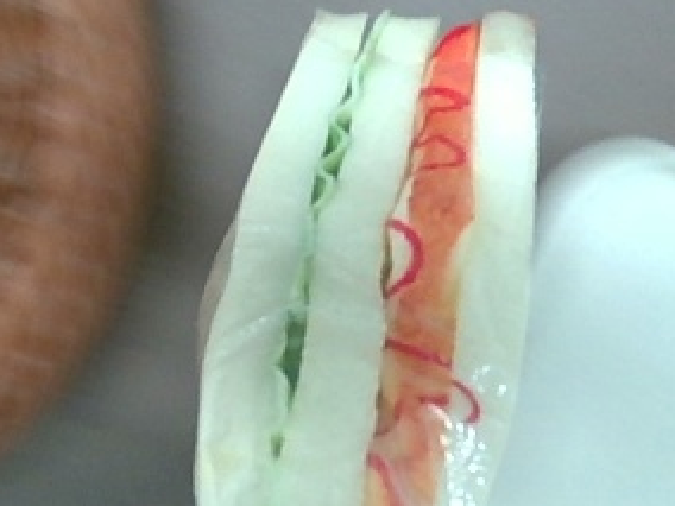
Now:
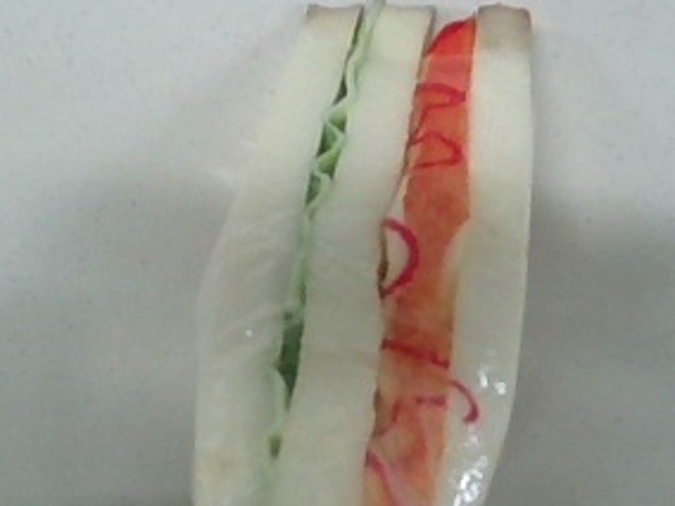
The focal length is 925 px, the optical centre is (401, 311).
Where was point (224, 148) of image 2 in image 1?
out of view
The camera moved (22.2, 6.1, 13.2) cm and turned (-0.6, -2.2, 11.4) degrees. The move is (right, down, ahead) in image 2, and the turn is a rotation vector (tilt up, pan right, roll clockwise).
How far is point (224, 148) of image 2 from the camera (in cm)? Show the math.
Match in image 1: out of view, so can't triangulate
Depth by eye: about 19.9 cm
